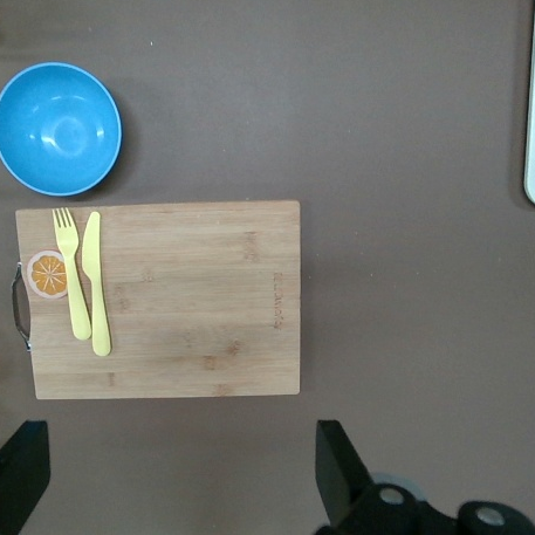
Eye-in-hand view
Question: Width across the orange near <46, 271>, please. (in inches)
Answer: ~1.8 inches.

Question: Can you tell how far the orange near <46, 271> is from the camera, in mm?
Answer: ~532 millimetres.

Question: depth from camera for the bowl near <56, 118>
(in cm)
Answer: ~50.0 centimetres.

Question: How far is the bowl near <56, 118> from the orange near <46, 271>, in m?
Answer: ~0.174 metres.

